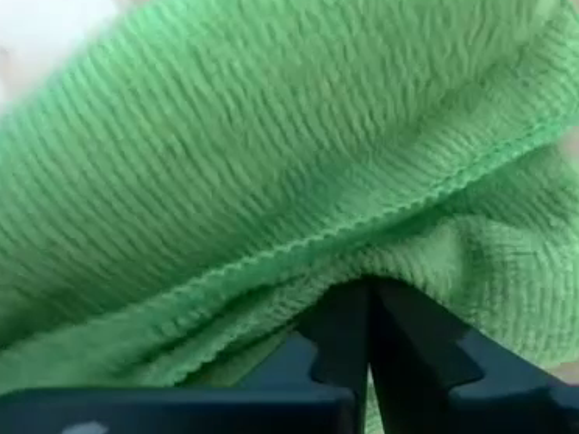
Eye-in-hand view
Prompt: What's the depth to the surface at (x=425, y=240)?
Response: Approximately 0.097 metres.

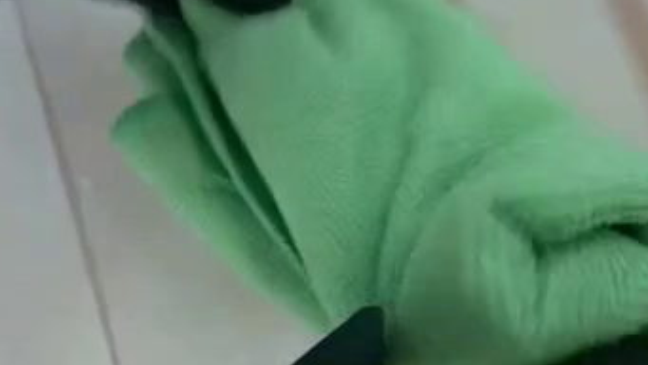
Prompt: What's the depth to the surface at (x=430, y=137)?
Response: Approximately 0.129 metres.

